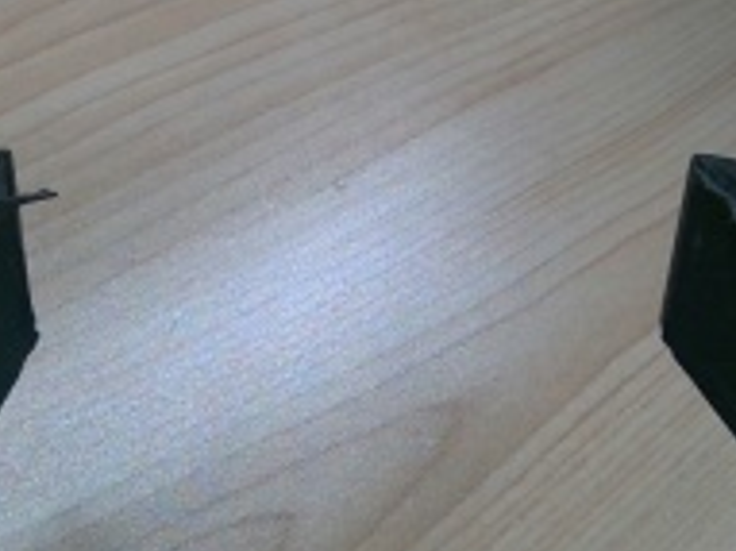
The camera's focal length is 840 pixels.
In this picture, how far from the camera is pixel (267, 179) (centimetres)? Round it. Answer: The distance from the camera to pixel (267, 179) is 18 cm.
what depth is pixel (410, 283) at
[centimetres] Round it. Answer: The z-distance from the camera to pixel (410, 283) is 18 cm.
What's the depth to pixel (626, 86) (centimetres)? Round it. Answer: In camera coordinates, pixel (626, 86) has a depth of 23 cm.
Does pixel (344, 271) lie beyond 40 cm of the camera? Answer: No
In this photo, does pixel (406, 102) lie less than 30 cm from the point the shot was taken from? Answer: Yes
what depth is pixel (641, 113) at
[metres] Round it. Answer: From the lens, pixel (641, 113) is about 0.22 m away.
